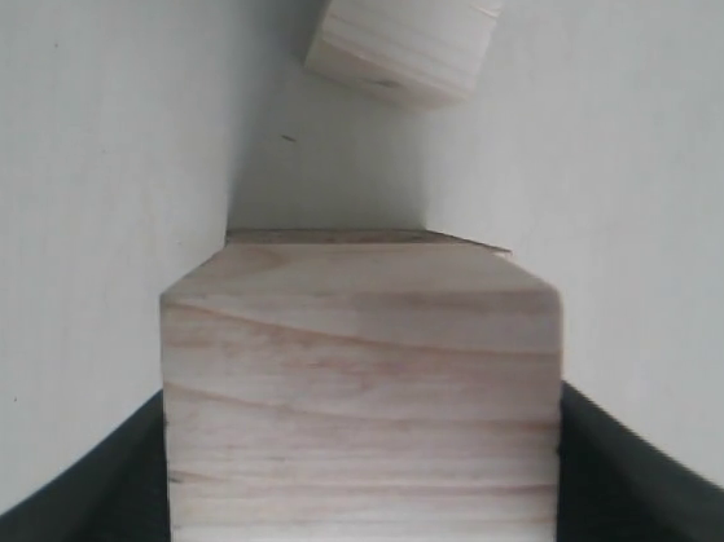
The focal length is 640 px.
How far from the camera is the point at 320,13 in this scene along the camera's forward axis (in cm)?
21.4

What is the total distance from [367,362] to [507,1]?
0.640 ft

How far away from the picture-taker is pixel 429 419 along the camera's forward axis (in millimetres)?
103

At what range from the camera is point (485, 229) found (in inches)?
10.13

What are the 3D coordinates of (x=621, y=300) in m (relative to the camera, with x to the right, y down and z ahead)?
(0.109, 0.012, 0.274)

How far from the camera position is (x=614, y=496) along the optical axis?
0.08 metres

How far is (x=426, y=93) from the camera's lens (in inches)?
8.05

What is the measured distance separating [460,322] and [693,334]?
0.22 metres

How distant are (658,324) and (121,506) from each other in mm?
254

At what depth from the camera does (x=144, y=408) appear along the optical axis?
4.19 inches

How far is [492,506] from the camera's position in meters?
0.11

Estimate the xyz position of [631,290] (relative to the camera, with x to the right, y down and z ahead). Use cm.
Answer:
(11.4, 0.8, 27.5)

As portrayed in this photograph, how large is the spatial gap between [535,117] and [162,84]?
5.64 inches

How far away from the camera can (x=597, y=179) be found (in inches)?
10.41

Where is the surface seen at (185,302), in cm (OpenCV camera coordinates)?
(-2.7, 0.5, 9.7)

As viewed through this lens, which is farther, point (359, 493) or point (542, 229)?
point (542, 229)

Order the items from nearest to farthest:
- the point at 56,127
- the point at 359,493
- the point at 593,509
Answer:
the point at 593,509
the point at 359,493
the point at 56,127

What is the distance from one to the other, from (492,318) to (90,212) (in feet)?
0.56

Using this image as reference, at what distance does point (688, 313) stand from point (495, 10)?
16.5cm

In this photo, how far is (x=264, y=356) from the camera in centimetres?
9.9

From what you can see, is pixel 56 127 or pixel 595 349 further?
pixel 595 349

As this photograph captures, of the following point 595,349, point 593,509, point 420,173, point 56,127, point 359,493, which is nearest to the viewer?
point 593,509

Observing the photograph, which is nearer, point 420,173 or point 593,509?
point 593,509
